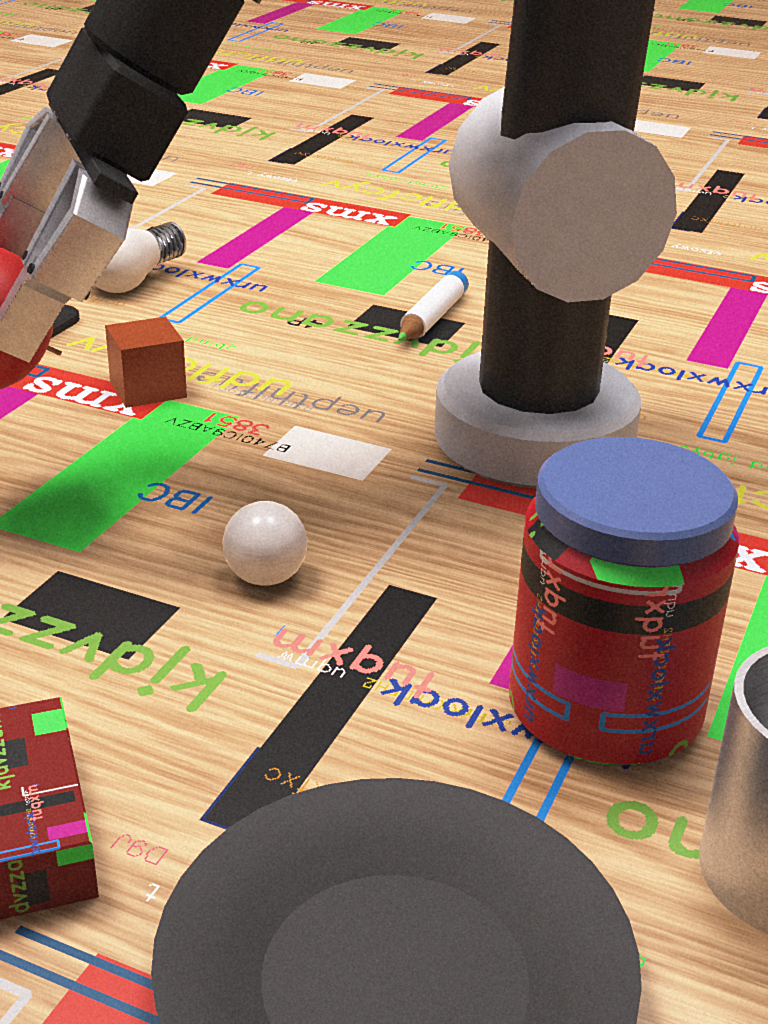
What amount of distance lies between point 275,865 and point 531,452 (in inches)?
11.96

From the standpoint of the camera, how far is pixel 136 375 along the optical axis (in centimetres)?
78.2

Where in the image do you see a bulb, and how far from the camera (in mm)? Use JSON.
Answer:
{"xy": [141, 256], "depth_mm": 916}

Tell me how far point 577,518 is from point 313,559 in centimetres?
20.1

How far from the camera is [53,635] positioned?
60.2 centimetres

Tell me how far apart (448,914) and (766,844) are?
0.111m

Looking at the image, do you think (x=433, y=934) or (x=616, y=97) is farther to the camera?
(x=616, y=97)

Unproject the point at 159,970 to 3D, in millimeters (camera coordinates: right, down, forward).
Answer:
(-71, 145, 426)

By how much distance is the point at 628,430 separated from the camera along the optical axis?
2.382ft

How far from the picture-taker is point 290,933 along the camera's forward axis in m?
0.458

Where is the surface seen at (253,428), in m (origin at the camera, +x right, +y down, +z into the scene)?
(-0.075, -0.048, 0.772)

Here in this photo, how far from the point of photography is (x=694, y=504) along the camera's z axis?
49.7cm

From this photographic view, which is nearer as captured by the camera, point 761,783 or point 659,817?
point 761,783

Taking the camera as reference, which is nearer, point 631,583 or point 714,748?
point 631,583

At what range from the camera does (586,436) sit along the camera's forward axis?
707 mm

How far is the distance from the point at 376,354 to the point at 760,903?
482 mm

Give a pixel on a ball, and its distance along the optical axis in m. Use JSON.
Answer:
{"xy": [264, 543], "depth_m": 0.614}

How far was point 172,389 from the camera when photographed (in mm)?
796

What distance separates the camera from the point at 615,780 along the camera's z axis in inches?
20.93
